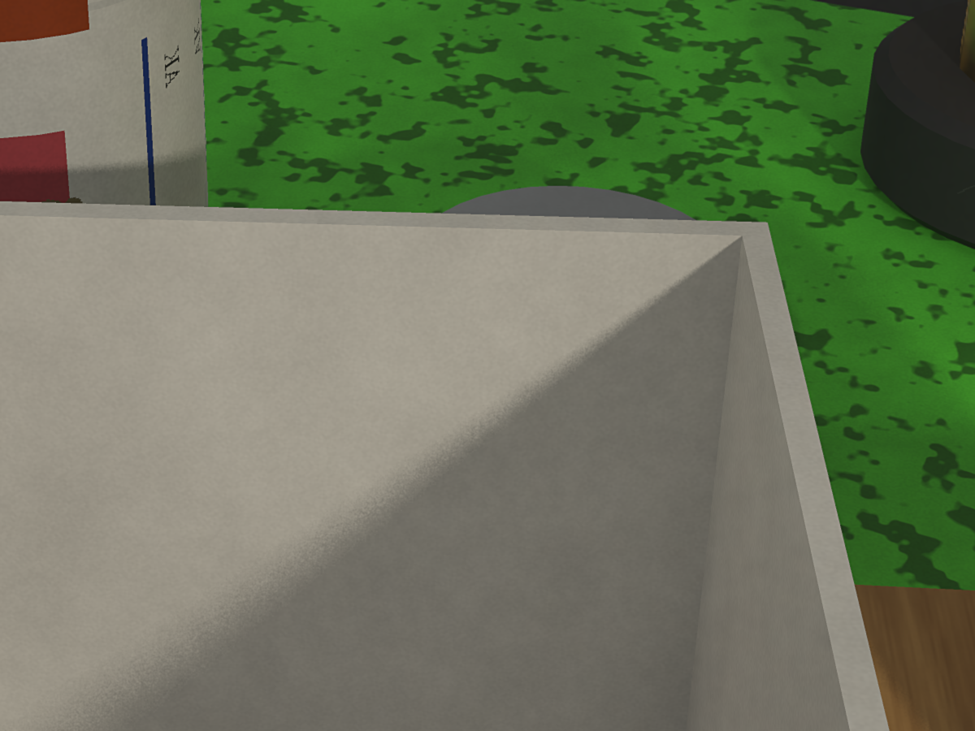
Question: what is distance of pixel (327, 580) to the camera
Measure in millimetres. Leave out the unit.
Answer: 393

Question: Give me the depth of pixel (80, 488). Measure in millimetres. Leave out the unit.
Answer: 382

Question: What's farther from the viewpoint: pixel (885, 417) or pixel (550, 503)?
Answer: pixel (885, 417)

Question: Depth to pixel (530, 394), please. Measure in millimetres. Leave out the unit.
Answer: 372

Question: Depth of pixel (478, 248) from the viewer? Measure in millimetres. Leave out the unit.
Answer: 356

